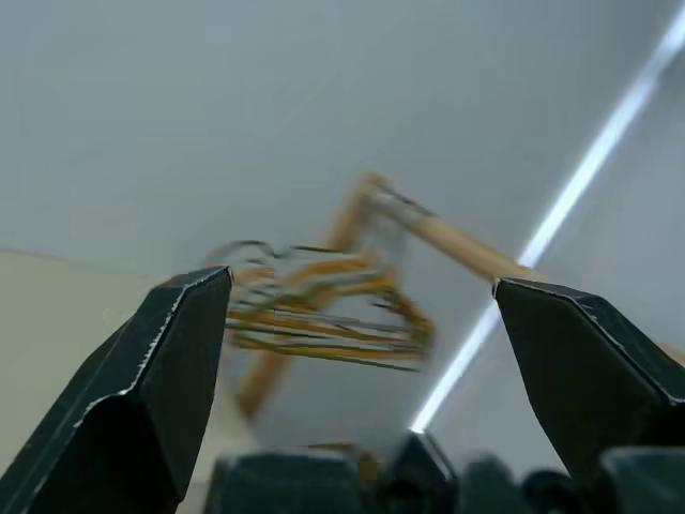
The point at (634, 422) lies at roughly 2.5 inches from the camera.
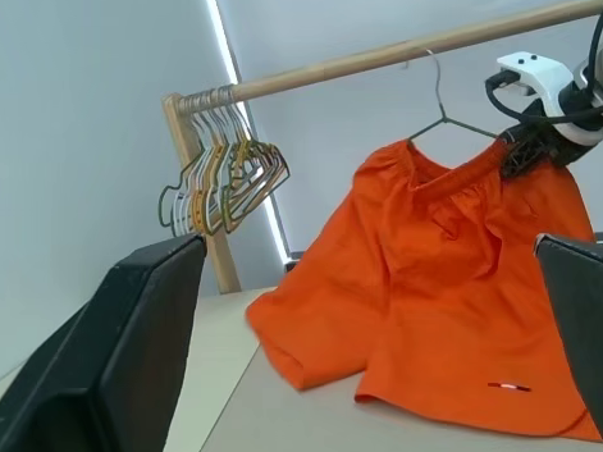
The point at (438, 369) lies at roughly 18.6 inches from the camera.
